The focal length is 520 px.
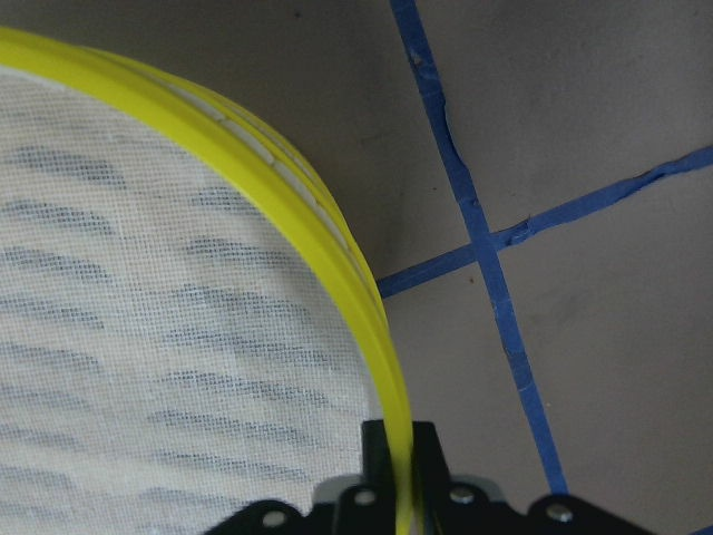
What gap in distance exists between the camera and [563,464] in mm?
294

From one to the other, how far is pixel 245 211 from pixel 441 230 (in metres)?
0.119

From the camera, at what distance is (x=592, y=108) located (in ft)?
0.773

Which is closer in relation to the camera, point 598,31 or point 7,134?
point 7,134

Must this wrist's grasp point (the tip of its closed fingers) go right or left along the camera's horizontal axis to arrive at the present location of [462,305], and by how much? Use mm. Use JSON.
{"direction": "right", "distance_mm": 40}

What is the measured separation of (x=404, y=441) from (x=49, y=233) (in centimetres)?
12.0

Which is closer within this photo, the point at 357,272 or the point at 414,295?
the point at 357,272

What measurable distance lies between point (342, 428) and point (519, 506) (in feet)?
0.608

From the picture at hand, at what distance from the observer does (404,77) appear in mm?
223

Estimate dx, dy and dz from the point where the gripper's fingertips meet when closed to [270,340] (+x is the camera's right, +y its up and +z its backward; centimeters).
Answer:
(-4.0, 3.4, -0.5)

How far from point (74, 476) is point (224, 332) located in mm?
76

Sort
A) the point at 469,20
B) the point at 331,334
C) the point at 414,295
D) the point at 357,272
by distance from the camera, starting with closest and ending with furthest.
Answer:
the point at 357,272 → the point at 331,334 → the point at 469,20 → the point at 414,295

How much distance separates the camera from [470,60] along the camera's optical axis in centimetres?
22.4

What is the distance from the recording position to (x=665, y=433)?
0.295 metres

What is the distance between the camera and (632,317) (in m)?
0.270

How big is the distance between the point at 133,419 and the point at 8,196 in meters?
0.079

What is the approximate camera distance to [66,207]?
152mm

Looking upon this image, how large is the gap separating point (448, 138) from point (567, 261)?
8.7 cm

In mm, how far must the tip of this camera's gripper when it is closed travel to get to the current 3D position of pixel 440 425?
125

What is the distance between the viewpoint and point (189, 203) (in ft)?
0.497

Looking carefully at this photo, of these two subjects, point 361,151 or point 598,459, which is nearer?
point 361,151

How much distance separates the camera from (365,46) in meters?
0.218

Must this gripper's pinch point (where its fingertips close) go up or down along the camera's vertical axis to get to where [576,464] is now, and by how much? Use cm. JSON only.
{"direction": "down", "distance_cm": 5.5}

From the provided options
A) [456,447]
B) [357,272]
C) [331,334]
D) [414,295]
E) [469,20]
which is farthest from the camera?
[456,447]

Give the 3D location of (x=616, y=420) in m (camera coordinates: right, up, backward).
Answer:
(0.144, -0.086, -0.289)

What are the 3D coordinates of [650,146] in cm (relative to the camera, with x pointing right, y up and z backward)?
(13.7, 5.7, -24.4)

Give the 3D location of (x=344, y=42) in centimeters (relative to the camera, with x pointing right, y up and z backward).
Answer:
(-0.6, 9.4, -21.7)
